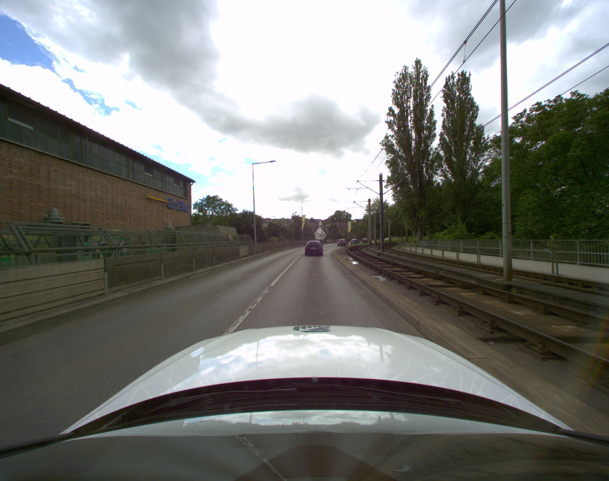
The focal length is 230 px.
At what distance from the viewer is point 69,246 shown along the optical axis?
6.53 meters

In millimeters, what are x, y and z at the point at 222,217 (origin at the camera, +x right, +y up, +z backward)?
(-17997, 4424, -47441)

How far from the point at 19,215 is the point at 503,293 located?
786 inches

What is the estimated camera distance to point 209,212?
4962cm

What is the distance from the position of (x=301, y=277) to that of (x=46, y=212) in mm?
14668

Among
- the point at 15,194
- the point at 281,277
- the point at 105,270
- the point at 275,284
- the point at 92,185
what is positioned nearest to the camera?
the point at 105,270

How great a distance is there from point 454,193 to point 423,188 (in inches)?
377

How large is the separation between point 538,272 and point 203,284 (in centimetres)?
1343

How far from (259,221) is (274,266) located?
1464 inches

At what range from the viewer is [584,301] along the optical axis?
13.6 feet

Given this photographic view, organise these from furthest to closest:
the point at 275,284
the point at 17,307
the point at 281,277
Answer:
the point at 281,277 > the point at 275,284 > the point at 17,307

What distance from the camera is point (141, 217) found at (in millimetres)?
19462

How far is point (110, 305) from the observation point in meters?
5.25

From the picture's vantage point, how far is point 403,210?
126 feet

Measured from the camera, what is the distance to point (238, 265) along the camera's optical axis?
1367 centimetres

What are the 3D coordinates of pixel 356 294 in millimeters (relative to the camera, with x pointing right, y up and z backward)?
(1345, -1526, -6403)

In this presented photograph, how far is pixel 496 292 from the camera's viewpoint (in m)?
5.41

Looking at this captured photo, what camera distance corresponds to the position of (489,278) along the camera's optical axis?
653cm

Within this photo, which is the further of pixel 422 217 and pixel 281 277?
pixel 422 217

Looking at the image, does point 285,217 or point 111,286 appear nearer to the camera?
point 111,286

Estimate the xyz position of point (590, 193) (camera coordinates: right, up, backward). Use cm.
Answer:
(2984, 475, -2416)

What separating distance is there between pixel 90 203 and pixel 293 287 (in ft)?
53.5
